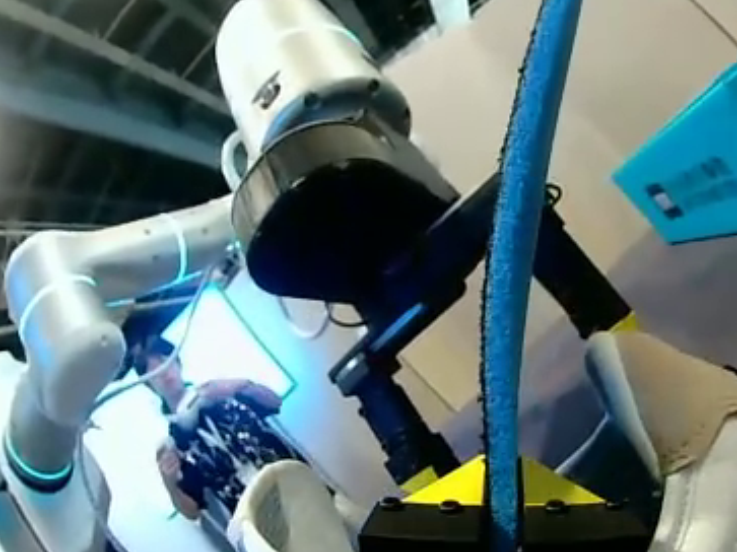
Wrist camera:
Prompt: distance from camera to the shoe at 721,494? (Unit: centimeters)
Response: Roughly 6 cm

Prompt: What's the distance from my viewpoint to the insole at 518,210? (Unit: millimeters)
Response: Roughly 80 mm

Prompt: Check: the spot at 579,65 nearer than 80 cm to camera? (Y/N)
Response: N

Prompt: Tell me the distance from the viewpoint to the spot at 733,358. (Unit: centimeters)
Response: Roughly 20 cm

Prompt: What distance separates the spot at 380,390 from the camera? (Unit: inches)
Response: Roughly 8 in

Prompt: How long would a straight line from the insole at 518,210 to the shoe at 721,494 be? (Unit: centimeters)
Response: Roughly 8 cm

